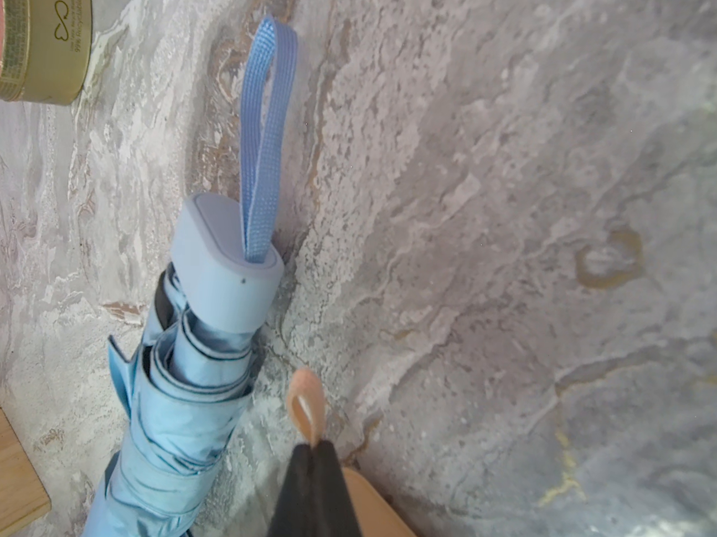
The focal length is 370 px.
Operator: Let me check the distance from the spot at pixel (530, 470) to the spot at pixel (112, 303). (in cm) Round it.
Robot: around 24 cm
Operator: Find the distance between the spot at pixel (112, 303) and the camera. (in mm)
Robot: around 225 mm
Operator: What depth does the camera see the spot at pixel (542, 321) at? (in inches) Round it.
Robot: around 4 in
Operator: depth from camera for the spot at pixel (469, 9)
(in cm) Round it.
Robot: around 10 cm
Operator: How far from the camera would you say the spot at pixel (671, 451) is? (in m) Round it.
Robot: around 0.10 m
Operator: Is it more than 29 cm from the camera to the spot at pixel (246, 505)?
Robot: nope
